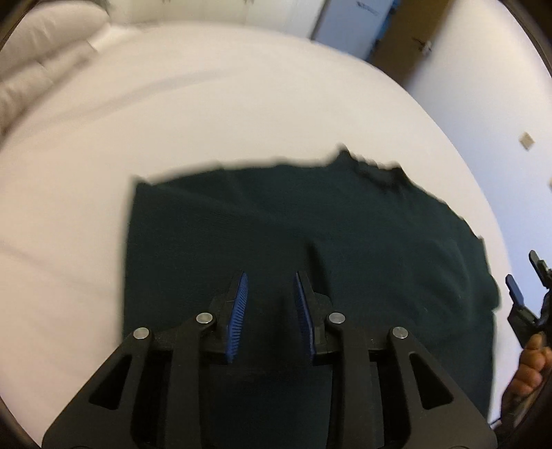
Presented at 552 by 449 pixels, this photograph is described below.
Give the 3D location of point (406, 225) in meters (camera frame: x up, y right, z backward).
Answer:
(0.000, 0.206, -0.280)

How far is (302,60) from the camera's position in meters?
0.620

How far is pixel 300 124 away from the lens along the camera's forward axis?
1.137 feet

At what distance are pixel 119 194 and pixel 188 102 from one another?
0.706ft

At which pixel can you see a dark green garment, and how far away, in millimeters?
(310, 225), 232 millimeters

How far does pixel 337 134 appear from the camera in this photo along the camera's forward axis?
0.363m

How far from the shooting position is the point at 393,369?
5.3 cm

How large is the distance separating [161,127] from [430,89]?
7.355 ft

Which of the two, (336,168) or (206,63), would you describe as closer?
(336,168)

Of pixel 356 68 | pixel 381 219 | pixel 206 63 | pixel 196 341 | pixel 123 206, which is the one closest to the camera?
pixel 196 341

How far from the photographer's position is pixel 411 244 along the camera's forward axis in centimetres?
25.8

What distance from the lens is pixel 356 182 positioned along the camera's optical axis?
0.295 m

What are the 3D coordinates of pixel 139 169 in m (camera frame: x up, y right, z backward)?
(0.067, -0.161, -0.220)

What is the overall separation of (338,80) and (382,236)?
1.979 ft

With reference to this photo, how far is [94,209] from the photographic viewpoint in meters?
0.178

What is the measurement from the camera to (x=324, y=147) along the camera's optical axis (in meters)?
0.327

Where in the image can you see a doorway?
(396,31)

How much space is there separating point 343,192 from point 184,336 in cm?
26.1

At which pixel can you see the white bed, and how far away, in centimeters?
(172, 121), 27.6 centimeters

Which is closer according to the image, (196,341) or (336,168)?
(196,341)
